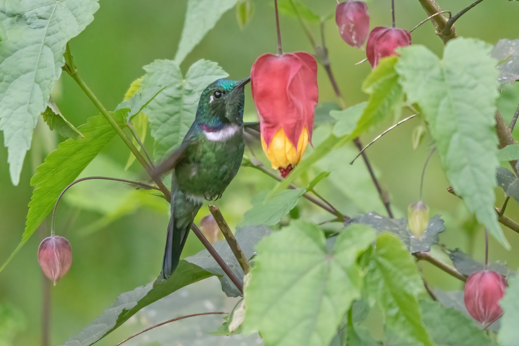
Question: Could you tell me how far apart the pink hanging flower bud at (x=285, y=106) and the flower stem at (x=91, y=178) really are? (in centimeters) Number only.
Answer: 7.8

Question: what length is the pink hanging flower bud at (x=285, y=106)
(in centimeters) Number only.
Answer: 4.4

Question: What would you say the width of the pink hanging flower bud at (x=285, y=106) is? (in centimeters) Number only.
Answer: 2.2

